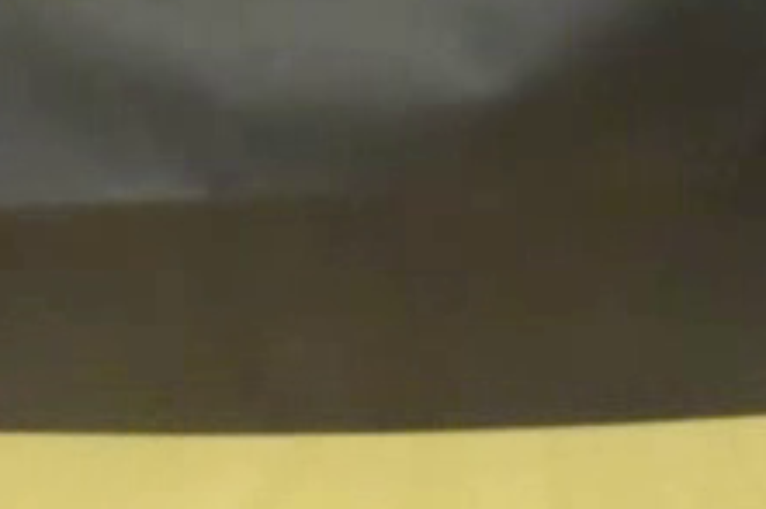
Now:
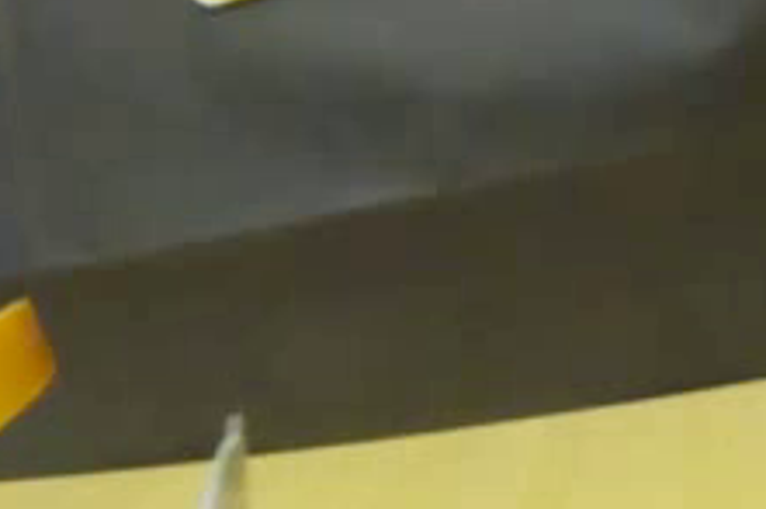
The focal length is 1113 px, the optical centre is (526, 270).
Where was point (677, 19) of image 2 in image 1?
[463, 64]
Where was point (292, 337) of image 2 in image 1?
[40, 319]
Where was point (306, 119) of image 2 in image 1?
[92, 107]
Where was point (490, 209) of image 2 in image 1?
[248, 220]
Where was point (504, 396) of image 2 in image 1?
[231, 407]
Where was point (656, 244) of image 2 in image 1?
[402, 277]
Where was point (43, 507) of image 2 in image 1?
out of view
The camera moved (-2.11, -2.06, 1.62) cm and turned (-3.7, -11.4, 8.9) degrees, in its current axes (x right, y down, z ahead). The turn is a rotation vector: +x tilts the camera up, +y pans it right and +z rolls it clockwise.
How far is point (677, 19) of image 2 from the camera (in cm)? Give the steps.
Same point in image 1: (463, 64)
Lens distortion: too large to triangulate
Estimated depth ≈ 62.8 cm
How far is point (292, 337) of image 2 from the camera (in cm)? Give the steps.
Same point in image 1: (40, 319)
Lens distortion: too large to triangulate
Estimated depth ≈ 74.5 cm
